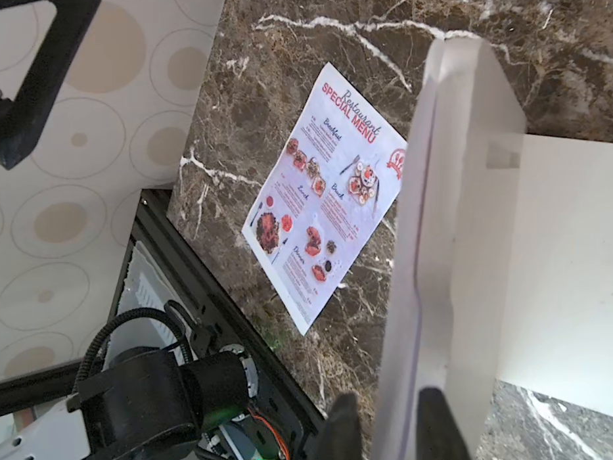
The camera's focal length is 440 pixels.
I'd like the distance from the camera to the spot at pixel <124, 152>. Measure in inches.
26 in

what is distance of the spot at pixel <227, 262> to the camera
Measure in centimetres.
55 cm

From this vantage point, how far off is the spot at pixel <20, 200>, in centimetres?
61 cm

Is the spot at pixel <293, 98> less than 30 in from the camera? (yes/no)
yes

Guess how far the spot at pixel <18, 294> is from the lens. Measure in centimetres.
68 cm

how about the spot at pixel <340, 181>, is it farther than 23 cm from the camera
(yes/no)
yes

